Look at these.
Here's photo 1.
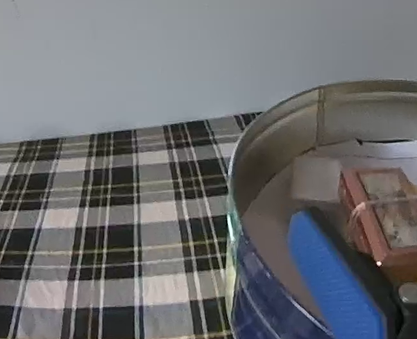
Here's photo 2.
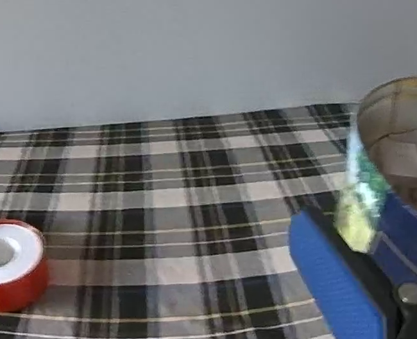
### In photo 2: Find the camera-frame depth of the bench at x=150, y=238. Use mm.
246mm, roughly.

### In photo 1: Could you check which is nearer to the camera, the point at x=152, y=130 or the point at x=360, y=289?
The point at x=360, y=289, I think.

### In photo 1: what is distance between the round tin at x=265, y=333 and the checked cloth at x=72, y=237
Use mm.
Best guess: 151mm.

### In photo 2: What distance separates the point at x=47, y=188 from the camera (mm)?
The point at x=47, y=188 sits about 282mm away.

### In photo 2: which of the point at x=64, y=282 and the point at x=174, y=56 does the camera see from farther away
It would be the point at x=174, y=56.

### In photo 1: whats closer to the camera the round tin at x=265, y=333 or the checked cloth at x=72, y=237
I'd say the round tin.

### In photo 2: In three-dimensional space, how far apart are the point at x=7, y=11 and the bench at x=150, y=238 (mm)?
Looks like 238mm.

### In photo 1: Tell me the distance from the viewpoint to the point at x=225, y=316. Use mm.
The point at x=225, y=316 sits about 199mm away.

